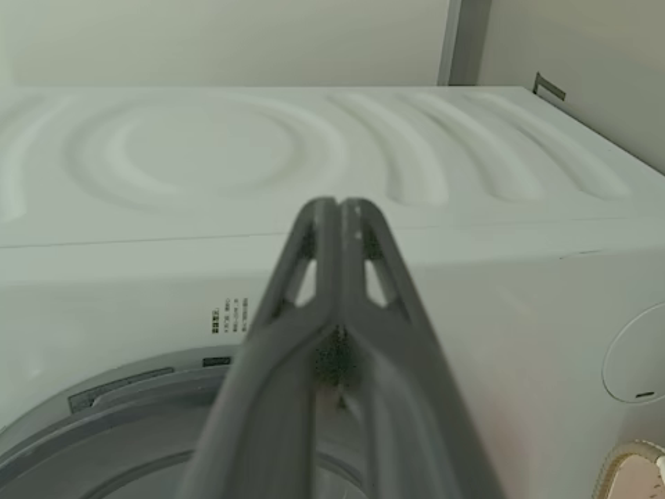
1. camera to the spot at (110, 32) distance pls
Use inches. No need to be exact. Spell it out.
Twenty-nine inches.
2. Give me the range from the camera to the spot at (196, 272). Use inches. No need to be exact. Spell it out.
Fifteen inches.
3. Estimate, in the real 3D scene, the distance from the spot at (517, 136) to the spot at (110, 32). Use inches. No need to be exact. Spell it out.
Eighteen inches.
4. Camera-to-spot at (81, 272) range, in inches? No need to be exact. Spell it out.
Fourteen inches.
